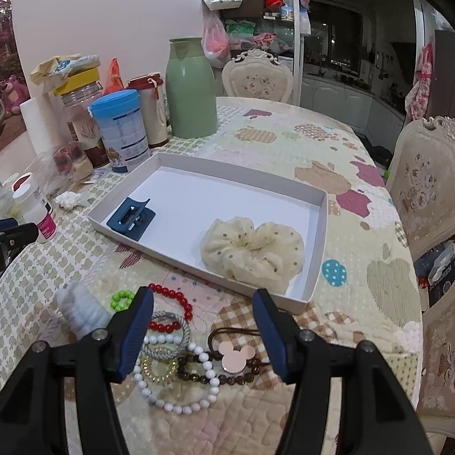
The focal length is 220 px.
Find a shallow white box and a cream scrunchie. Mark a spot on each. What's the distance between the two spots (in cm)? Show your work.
Shallow white box: at (315, 242), depth ≈ 28.1 cm
Cream scrunchie: at (252, 250), depth ≈ 25.5 cm
Difference in the image plane ≈ 10.4 cm
Depth difference = 28.1 − 25.5 = 2.6 cm
Distance = √(difference in the image plane² + depth difference²) = √(10.4² + 2.6²) = 10.7 cm
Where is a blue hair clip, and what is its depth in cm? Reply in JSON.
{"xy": [132, 218], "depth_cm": 30.8}
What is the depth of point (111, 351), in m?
0.07
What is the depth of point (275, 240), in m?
0.26
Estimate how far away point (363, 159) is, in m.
0.44
